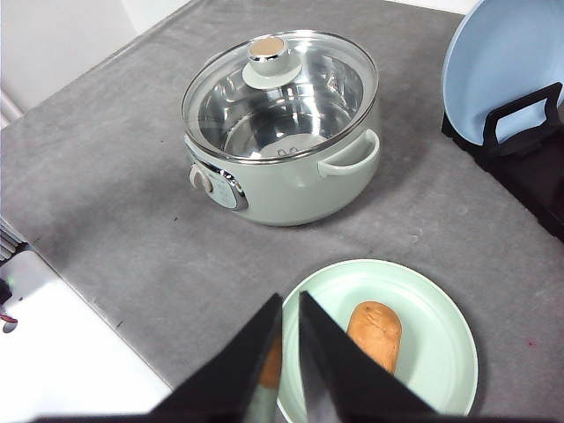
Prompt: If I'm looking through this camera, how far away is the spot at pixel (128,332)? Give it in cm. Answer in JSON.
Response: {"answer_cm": 47.4}

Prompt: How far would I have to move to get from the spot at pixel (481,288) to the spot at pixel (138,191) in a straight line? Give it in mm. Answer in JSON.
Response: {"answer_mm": 487}

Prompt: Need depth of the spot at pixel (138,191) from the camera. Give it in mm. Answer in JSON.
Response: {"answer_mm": 613}

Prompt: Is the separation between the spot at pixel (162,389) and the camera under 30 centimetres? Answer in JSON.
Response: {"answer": false}

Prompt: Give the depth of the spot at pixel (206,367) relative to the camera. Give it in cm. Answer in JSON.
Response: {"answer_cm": 8.1}

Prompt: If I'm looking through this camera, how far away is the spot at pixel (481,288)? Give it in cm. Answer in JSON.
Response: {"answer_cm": 43.2}

